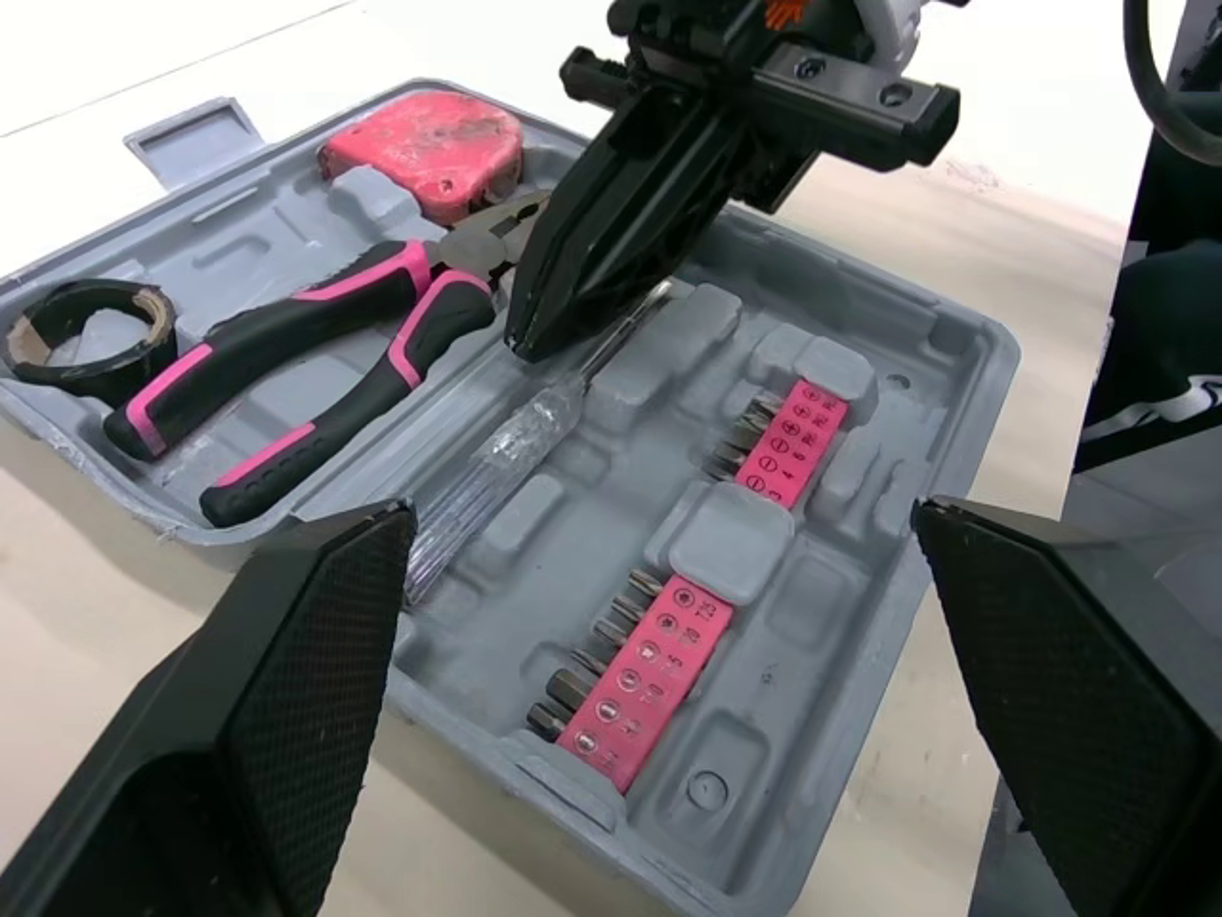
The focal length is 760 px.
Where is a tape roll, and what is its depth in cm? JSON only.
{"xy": [119, 298], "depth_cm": 21.6}
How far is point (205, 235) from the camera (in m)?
0.235
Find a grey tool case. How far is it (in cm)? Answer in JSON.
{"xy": [896, 381], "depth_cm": 22.9}
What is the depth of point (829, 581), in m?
0.178
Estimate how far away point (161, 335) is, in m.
0.207
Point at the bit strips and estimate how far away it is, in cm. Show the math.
Position in the image: (646, 673)
Edges: (574, 755), (686, 581)
Apparent size = √((686 − 574)² + (755 − 581)²) = 207 px
Actual size ≈ 4.6 cm
Distance from the camera = focal length × actual size / apparent size = 760 × 4.6 / 207 = 16.9 cm
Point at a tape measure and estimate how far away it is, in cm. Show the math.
Position in the image: (422, 153)
Edges: (360, 121), (513, 183)
Apparent size = √((513 − 360)² + (183 − 121)²) = 165 px
Actual size ≈ 6.0 cm
Distance from the camera = focal length × actual size / apparent size = 760 × 6.0 / 165 = 27.6 cm
